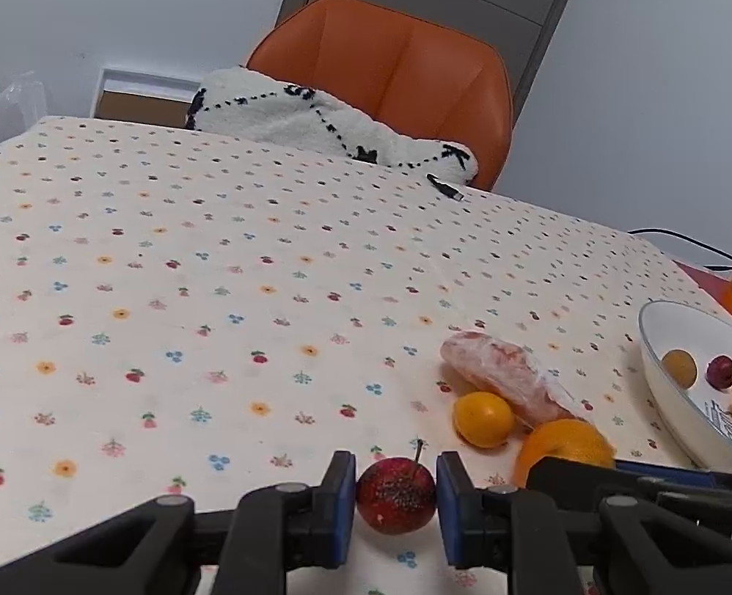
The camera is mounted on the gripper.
the floral tablecloth near <111, 286> distance from viewpoint (m): 0.243
depth difference (pixel <367, 404> farther than the small red apple near <395, 495>) (m): 0.093
pixel <583, 37> observed depth (m): 1.499
spatial distance the small red apple near <395, 495> to the floral tablecloth near <111, 286> (m): 0.177
